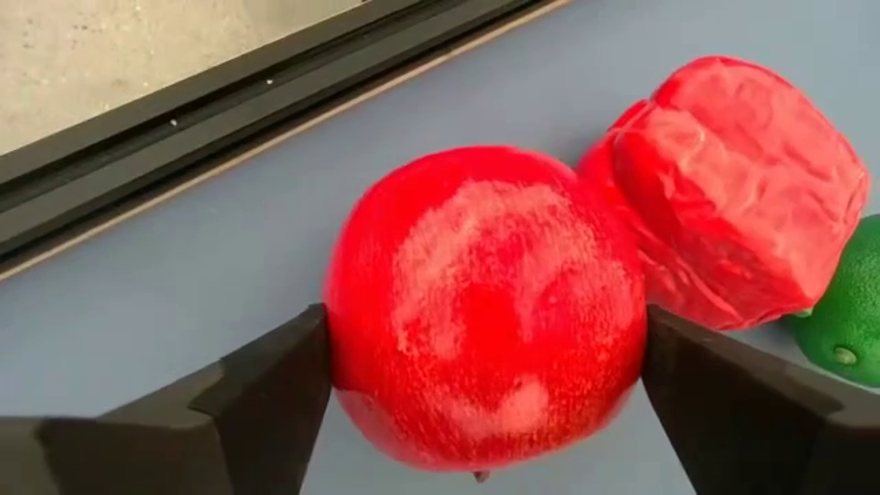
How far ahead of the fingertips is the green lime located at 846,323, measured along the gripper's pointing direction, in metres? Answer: Roughly 0.046 m
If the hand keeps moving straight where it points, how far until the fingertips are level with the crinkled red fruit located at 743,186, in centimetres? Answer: Roughly 2.2 cm
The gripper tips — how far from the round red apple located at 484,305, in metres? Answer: Roughly 0.025 m
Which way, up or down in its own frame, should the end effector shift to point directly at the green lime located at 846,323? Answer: Down
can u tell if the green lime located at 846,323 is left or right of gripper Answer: Right
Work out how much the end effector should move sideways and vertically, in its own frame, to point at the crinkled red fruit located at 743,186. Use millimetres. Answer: Right 71 mm, up 31 mm
